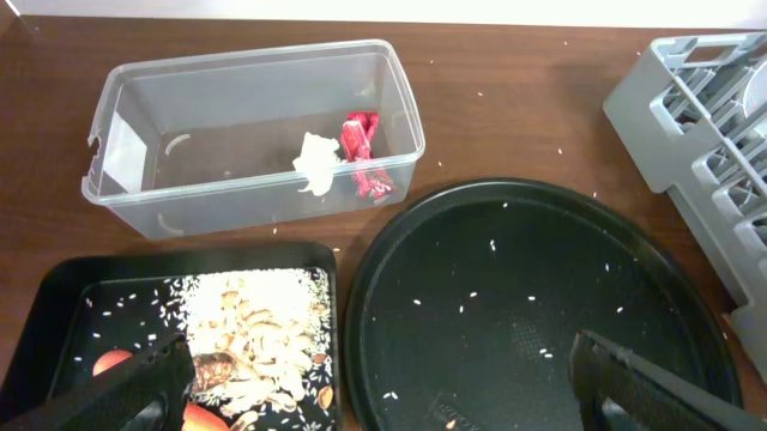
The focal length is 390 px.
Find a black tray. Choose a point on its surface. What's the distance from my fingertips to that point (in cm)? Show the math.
Where the fingertips would meet: pixel (380, 354), depth ≈ 9.5 cm
Black tray: pixel (571, 274), depth ≈ 41.6 cm
Forward = object depth − fingertip depth = 41.6 − 9.5 = 32.1 cm
Right of the fingertips ≈ 20.1 cm
Down from the fingertips ≈ 2.9 cm
Total distance = √(forward² + right² + down²) = √(32.1² + 20.1² + 2.9²) = 38.0 cm
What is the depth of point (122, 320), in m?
0.372
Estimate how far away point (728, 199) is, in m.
0.399
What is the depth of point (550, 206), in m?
0.460
